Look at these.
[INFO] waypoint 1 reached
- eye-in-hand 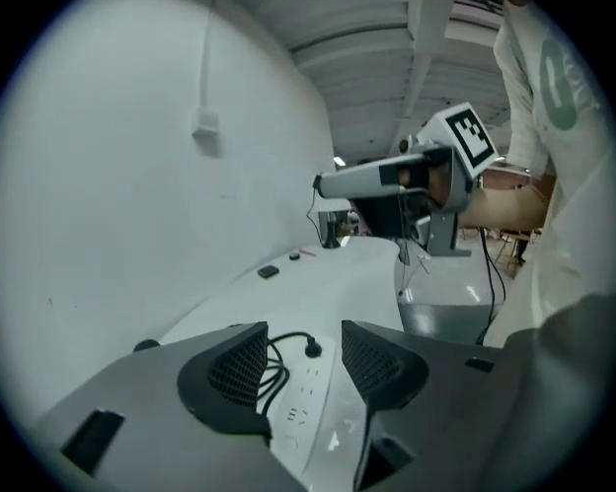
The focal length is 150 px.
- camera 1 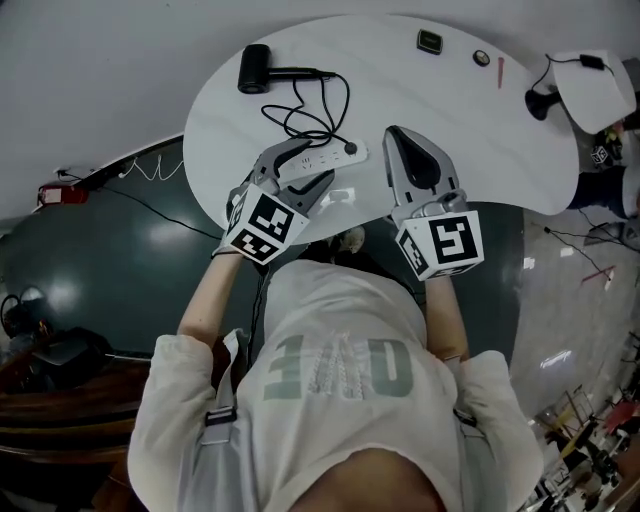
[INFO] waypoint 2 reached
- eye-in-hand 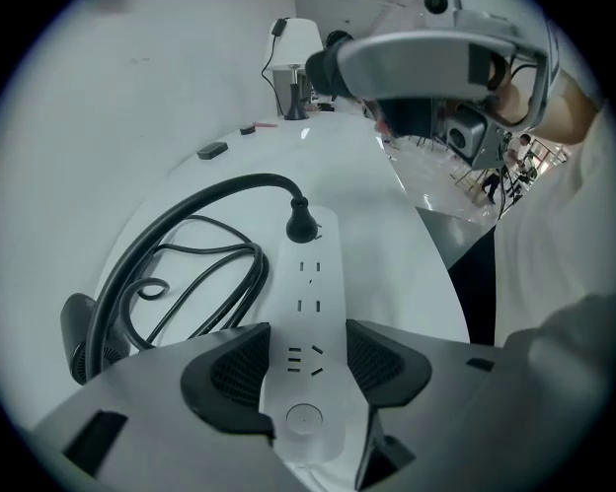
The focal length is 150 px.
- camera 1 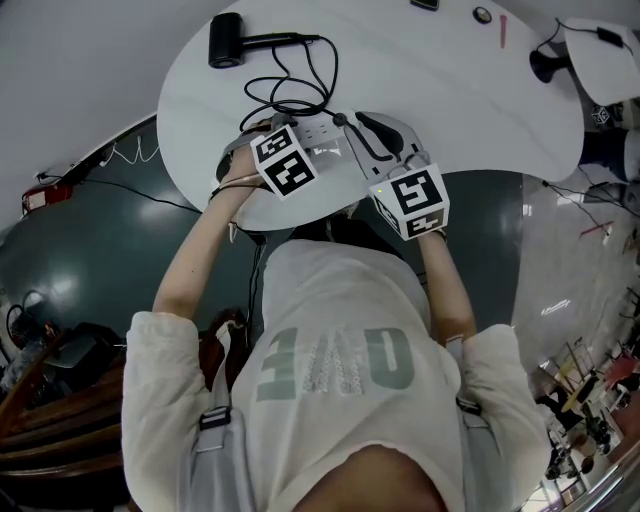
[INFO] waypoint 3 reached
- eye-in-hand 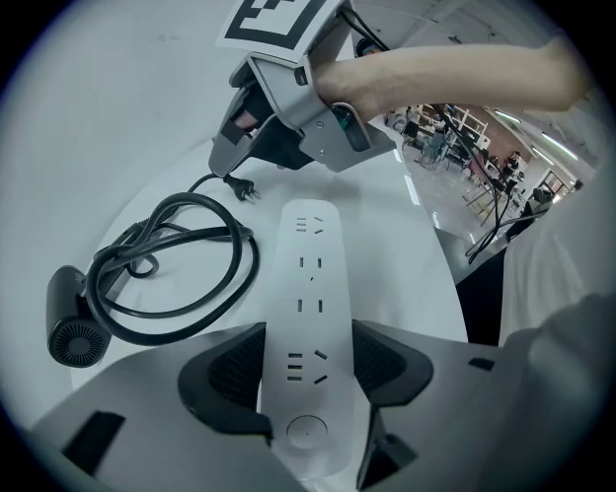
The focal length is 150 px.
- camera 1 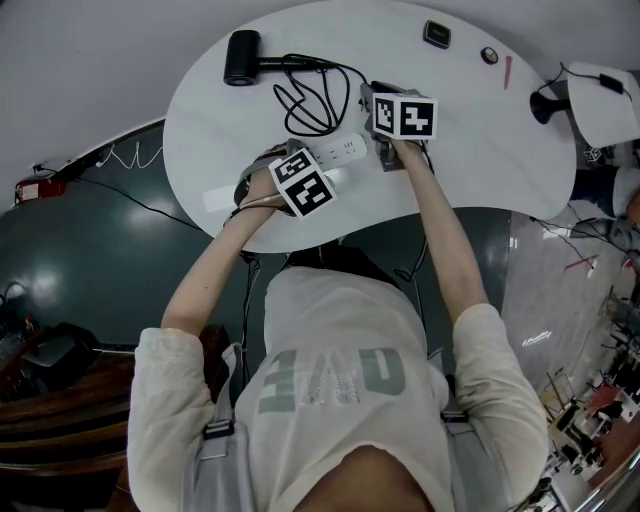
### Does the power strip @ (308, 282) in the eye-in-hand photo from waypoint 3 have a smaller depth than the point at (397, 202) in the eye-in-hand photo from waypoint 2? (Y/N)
Y.

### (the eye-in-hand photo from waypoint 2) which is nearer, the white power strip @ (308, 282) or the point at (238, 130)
The white power strip @ (308, 282).

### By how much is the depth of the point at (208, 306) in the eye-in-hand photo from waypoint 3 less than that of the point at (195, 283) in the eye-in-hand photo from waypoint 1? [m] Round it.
0.28 m.

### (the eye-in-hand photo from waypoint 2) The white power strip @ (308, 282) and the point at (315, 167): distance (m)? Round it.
Approx. 0.22 m.

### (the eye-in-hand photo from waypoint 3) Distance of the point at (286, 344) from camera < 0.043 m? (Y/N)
N.

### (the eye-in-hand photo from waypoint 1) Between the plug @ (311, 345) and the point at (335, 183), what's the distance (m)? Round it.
Approx. 0.24 m.

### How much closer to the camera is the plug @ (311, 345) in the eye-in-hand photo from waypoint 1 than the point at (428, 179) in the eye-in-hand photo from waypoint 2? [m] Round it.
1.39 m.

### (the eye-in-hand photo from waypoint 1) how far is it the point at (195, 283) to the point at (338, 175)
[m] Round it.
Approx. 0.49 m.

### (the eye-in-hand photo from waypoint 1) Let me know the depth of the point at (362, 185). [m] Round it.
Approx. 0.13 m.

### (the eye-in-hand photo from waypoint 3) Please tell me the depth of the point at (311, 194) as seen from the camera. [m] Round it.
Approx. 0.19 m.

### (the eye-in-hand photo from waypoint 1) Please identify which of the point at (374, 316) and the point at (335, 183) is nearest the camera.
The point at (335, 183).

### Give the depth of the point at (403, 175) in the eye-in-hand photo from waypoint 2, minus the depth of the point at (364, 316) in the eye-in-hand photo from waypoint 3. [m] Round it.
1.51 m.

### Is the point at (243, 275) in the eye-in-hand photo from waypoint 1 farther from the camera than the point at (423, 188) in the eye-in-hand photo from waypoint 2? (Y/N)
N.

